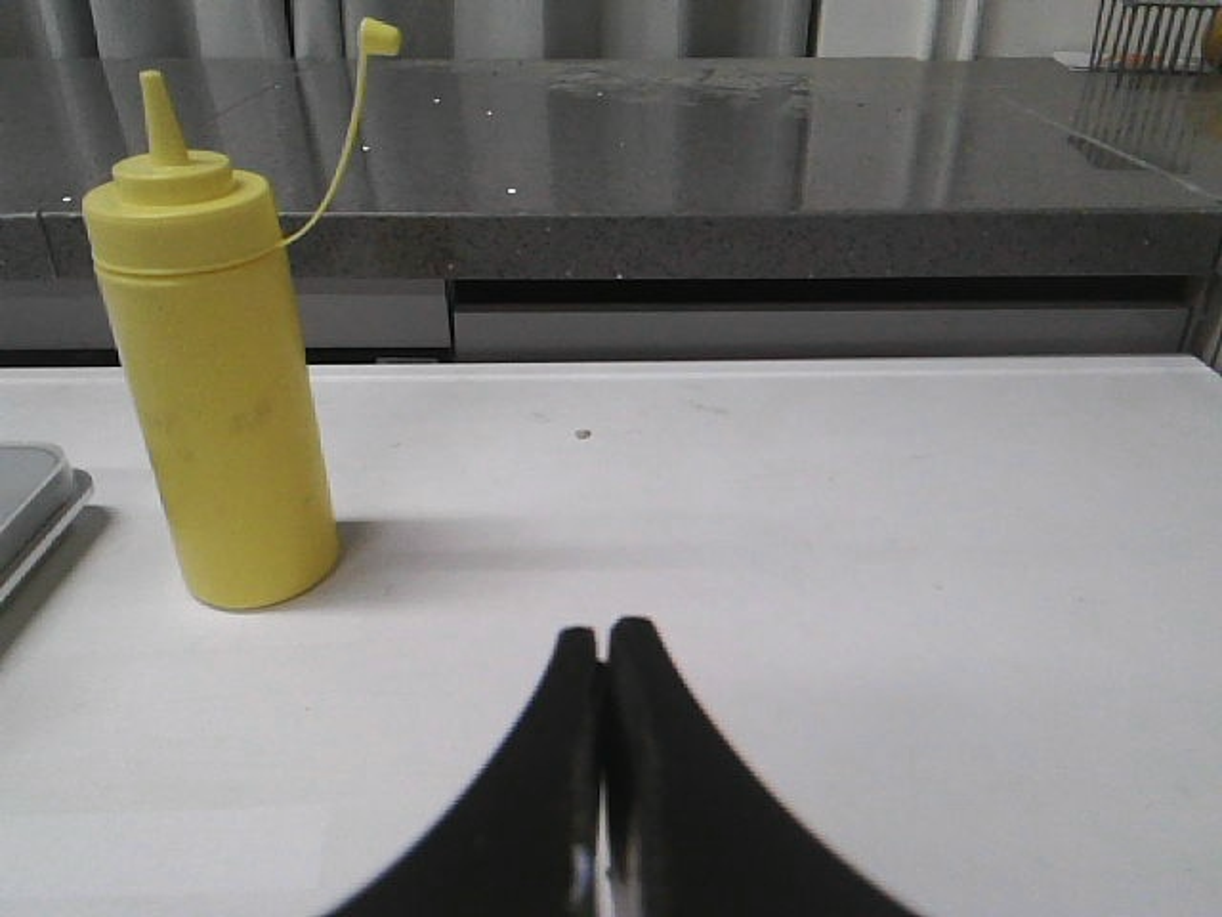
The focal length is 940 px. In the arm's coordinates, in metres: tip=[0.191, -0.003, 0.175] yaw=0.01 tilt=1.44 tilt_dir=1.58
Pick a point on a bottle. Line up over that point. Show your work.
Bottle: at (188, 243)
Spot straight below the gripper: below the image
Gap right in the image ≈ -0.140 m
Gap up in the image ≈ 0.211 m
Image right, in the arm's axes = (cos(yaw), sin(yaw)) = (cos(0.01), sin(0.01)) = (1.000, 0.010)
Image up, in the arm's axes = (-sin(yaw), cos(yaw)) = (-0.010, 1.000)
Move = gap right × image right + gap up × image up = -0.140 × (1.000, 0.010) + 0.211 × (-0.010, 1.000) = (-0.142, 0.210) m
New position = tip + move = (0.191, -0.003) + (-0.142, 0.210) = (0.049, 0.207) m
Length of the move = √((-0.142)² + 0.210²) = 0.254 m
Lined up before moving (within 0.02 m)? 0.254 ≥ 0.02, so no
